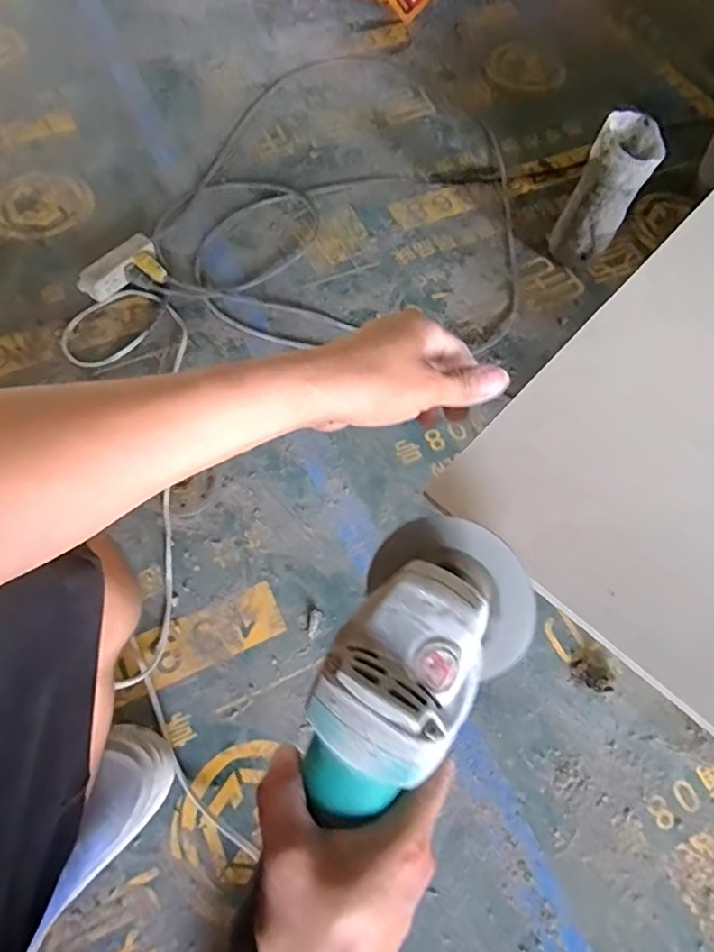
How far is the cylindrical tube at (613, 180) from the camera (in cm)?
85.2
